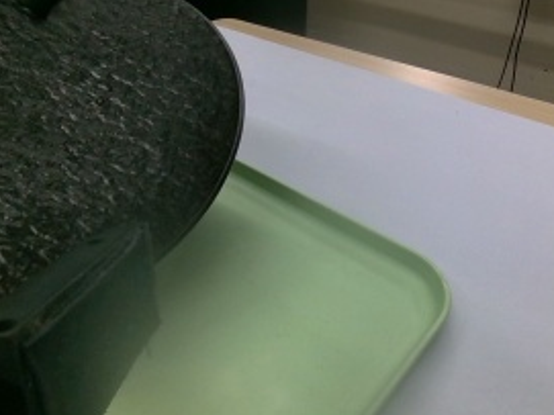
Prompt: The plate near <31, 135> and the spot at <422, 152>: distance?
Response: Close to 26.4 cm.

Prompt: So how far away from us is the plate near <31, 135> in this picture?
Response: Somewhere near 24.9 cm.

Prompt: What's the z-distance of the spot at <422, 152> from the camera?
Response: Roughly 34.8 cm from the viewpoint.

